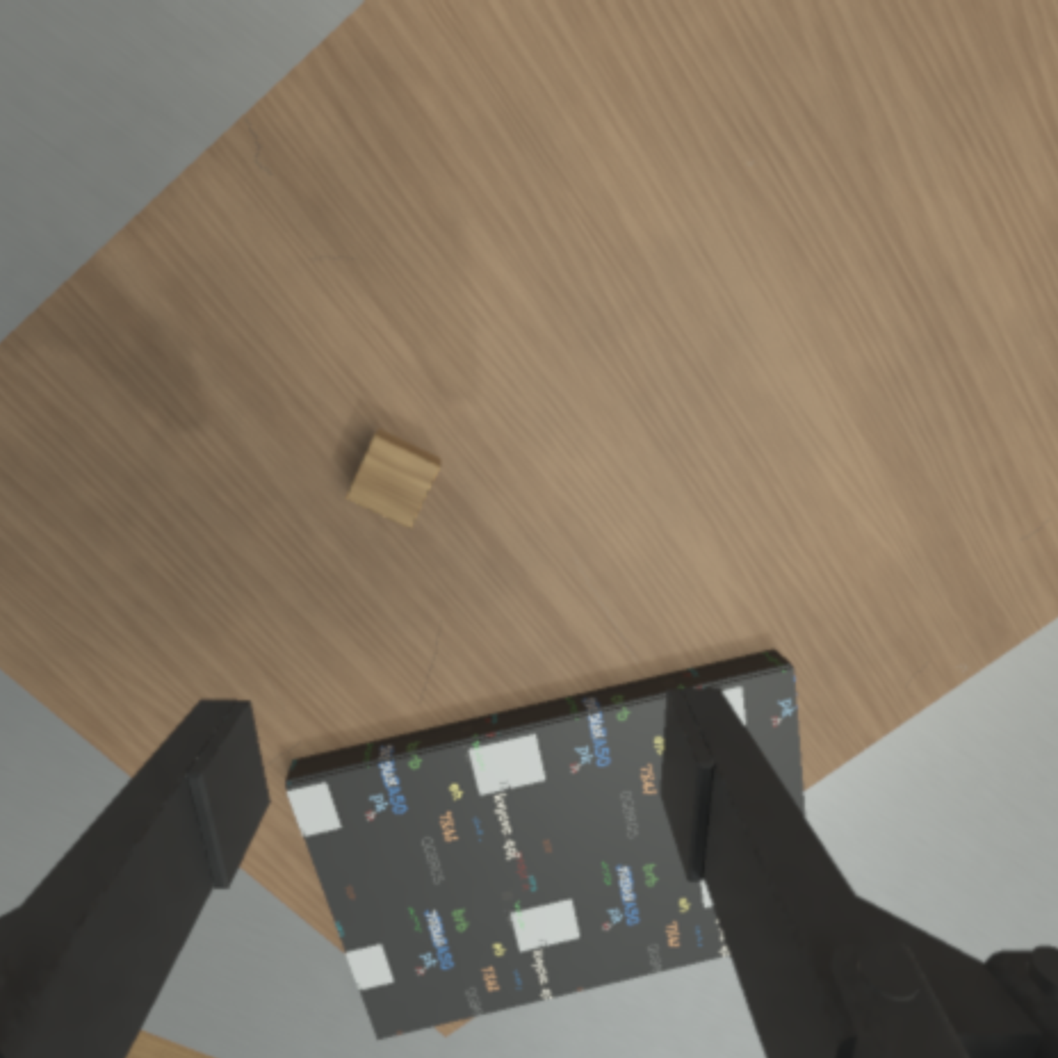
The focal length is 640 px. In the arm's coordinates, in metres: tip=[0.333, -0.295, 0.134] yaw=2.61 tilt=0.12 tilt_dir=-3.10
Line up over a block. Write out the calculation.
Block: pixel (393, 477)
Spot straight below the gripper: (451, 562)
Gap right in the image ≈ -0.015 m
Gap up in the image ≈ 0.031 m
Image right, in the arm's axes = (cos(yaw), sin(yaw)) = (cos(2.61), sin(2.61)) = (-0.862, 0.507)
Image up, in the arm's axes = (-sin(yaw), cos(yaw)) = (-0.507, -0.862)
Move = gap right × image right + gap up × image up = -0.015 × (-0.862, 0.507) + 0.031 × (-0.507, -0.862) = (-0.003, -0.034) m
Target = tip + move = (0.333, -0.295) + (-0.003, -0.034) = (0.330, -0.329) m
Distance to move = √((-0.003)² + (-0.034)²) = 0.034 m
Lined up to begin with (within 0.02 m)? 0.034 ≥ 0.02, so no
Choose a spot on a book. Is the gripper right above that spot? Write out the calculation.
Book: pixel (523, 847)
Spot straight below the gripper: (451, 562)
Gap right in the image ≈ 0.020 m
Gap up in the image ≈ -0.103 m
Image right, in the arm's axes = (cos(yaw), sin(yaw)) = (cos(2.61), sin(2.61)) = (-0.862, 0.507)
Image up, in the arm's axes = (-sin(yaw), cos(yaw)) = (-0.507, -0.862)
Move = gap right × image right + gap up × image up = 0.020 × (-0.862, 0.507) + (-0.103) × (-0.507, -0.862) = (0.035, 0.099) m
Target = tip + move = (0.333, -0.295) + (0.035, 0.099) = (0.368, -0.196) m
Distance to move = √(0.035² + 0.099²) = 0.105 m
Lined up (within 0.02 m)? 0.105 ≥ 0.02, so no
